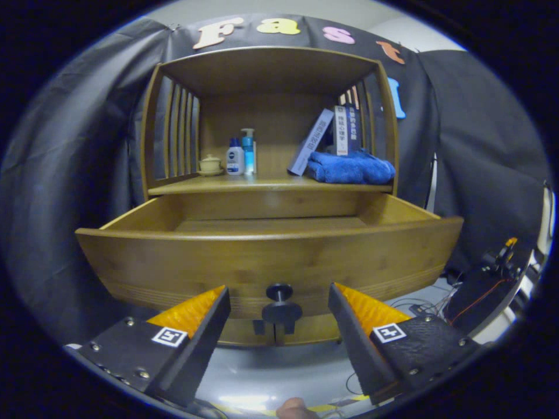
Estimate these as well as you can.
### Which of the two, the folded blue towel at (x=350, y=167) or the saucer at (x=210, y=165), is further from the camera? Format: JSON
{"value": "saucer"}

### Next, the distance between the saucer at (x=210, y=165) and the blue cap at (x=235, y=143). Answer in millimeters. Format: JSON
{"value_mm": 113}

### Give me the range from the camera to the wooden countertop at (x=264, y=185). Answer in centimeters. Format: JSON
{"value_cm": 35.3}

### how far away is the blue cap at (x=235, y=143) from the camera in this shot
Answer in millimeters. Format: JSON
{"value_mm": 561}

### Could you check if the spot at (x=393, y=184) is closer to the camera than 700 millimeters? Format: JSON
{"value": true}

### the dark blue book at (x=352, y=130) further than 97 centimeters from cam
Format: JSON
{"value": false}

